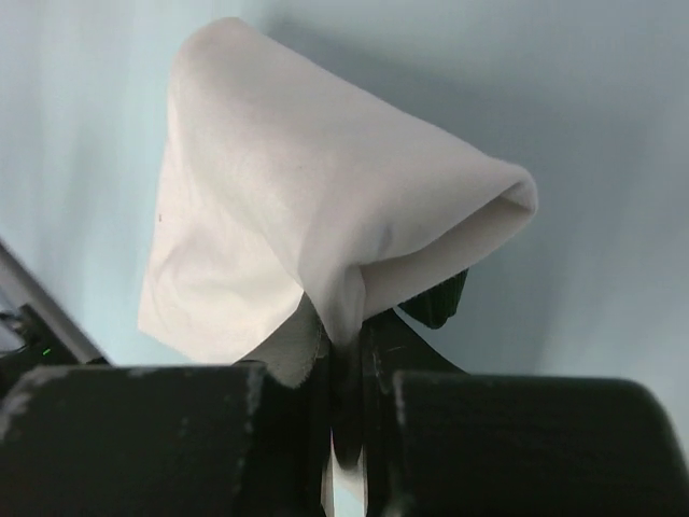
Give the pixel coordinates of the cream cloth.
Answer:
(324,206)

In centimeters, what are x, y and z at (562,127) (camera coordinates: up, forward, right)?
(5.7, 17.9, 9.1)

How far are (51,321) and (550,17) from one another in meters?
0.60

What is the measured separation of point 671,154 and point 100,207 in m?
0.44

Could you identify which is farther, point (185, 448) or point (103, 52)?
point (103, 52)

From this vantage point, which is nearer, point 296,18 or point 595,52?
point 595,52

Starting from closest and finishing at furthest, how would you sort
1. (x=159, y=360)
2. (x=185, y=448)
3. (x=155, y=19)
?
(x=185, y=448) → (x=155, y=19) → (x=159, y=360)

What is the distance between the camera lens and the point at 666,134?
160mm

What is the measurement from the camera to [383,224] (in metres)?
0.14

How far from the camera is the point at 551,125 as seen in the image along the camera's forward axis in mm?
181

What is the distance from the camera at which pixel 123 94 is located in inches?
13.70

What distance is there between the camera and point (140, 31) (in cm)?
32.0

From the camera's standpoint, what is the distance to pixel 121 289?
1.354ft

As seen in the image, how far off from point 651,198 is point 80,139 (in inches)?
17.96

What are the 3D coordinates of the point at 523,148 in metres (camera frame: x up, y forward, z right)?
(0.051, 0.188, 0.078)

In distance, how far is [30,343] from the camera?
533mm

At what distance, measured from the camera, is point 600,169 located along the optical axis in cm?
17.4

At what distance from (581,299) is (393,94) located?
13.4cm
